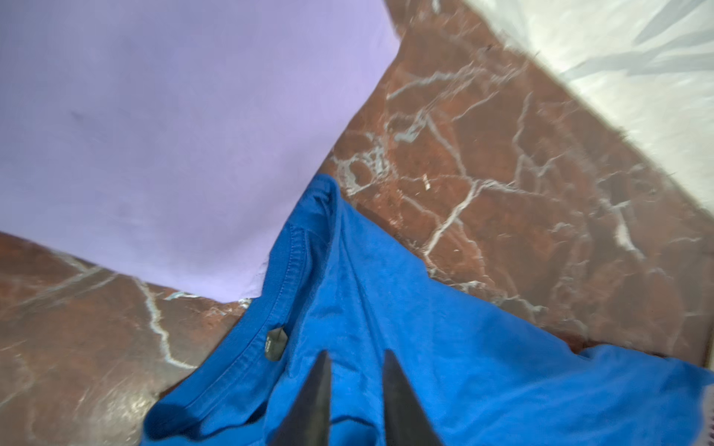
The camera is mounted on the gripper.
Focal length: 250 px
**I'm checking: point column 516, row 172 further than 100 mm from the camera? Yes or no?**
Yes

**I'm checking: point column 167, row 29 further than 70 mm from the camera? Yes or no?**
Yes

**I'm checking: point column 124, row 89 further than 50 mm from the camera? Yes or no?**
Yes

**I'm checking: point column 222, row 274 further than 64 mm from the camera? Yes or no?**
Yes

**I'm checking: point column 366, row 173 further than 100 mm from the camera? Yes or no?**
Yes

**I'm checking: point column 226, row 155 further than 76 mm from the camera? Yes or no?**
Yes

